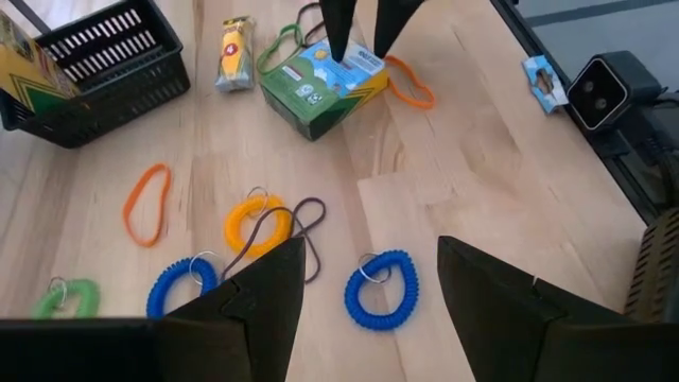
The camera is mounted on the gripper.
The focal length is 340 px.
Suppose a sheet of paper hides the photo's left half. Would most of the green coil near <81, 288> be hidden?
Yes
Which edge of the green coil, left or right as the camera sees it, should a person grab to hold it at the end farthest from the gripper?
Left
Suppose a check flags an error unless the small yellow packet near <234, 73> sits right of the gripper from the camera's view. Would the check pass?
No
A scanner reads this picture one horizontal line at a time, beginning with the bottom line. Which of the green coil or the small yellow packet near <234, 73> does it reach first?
The green coil
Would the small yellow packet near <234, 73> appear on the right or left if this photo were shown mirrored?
Right
